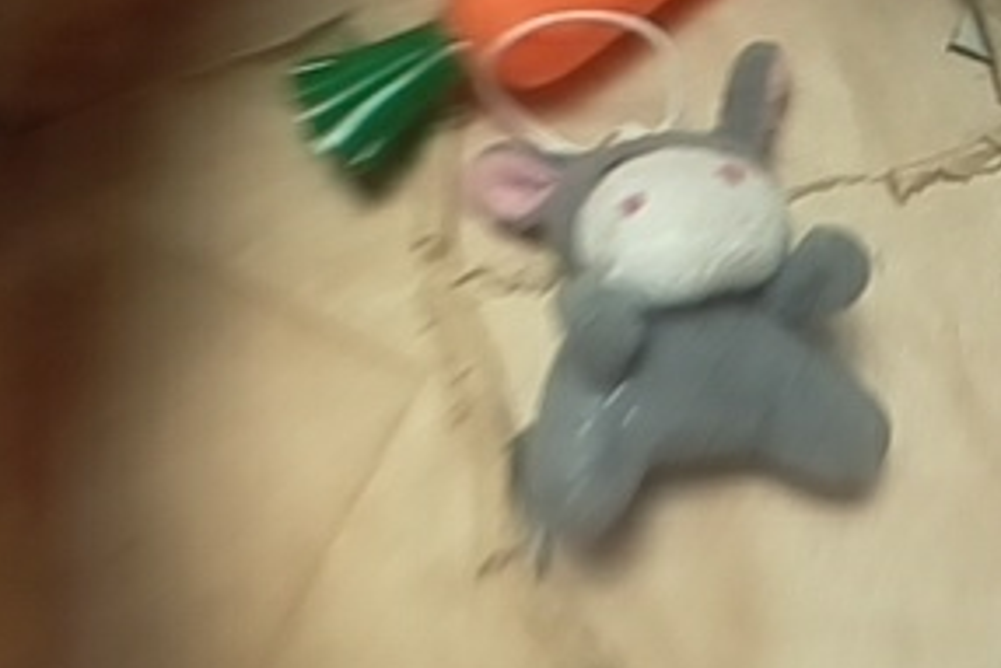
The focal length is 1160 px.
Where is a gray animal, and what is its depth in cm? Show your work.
Position in the image: (691, 361)
Edges: (560, 315), (866, 257)
Size in the image = sqrt((866 - 560)**2 + (315 - 257)**2) = 311 px
Physical size ~ 5.0 cm
Depth = focal length * physical size / size in the image = 1160 * 5.0 / 311 = 18.6 cm
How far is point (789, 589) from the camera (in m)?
0.20
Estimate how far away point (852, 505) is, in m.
0.20
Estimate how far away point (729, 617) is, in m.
0.20
